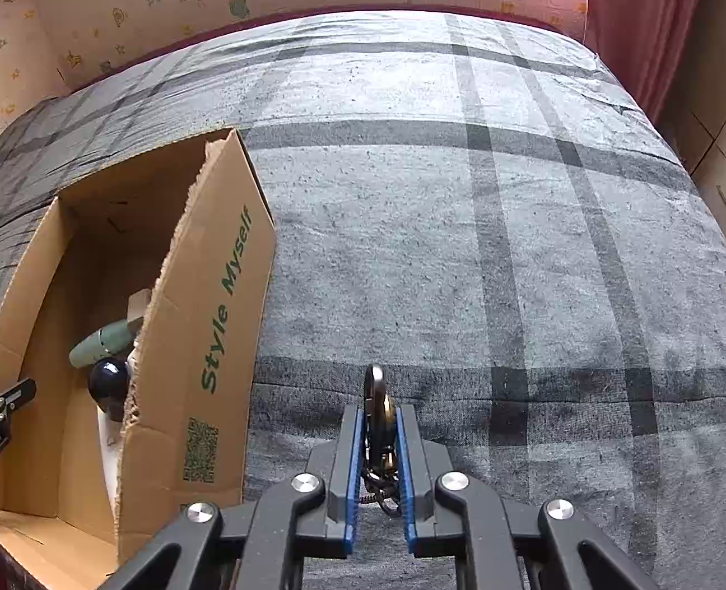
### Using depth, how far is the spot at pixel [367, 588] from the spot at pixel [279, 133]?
45.7 cm.

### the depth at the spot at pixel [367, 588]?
15.3 cm.

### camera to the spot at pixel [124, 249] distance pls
30.1 cm.

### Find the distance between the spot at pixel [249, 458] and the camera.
20.4 cm.

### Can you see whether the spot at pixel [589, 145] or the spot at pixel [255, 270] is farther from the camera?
The spot at pixel [589, 145].

